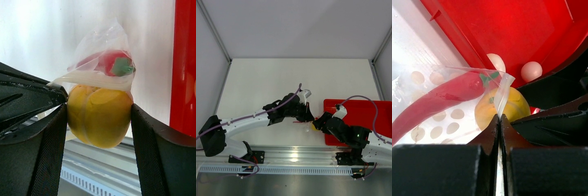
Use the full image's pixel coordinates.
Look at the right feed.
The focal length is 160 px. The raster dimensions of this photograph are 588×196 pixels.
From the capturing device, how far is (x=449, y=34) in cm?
27.3

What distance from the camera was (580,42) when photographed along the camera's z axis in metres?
0.38

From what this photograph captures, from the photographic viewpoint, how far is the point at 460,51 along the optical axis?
28.8 centimetres

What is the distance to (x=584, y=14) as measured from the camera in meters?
0.46

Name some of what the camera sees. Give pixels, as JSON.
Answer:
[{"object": "clear zip-top bag", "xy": [418, 88]}, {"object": "red chili pepper", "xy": [439, 98]}]

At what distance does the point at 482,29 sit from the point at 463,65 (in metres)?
0.09

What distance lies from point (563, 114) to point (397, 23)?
261mm

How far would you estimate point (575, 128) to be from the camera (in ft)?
0.42

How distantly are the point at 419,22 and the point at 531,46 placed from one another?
0.26 m

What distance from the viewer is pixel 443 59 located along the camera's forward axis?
11.07 inches

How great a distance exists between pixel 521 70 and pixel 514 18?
123 mm

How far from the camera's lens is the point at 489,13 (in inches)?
12.93

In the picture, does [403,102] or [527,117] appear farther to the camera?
[403,102]

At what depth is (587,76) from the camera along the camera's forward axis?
0.17 metres

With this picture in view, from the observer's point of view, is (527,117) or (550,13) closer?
(527,117)

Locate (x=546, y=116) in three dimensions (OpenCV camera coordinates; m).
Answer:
(0.047, 0.015, 0.128)

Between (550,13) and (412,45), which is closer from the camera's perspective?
(412,45)

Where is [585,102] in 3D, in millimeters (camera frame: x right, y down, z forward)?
(71, 4, 113)
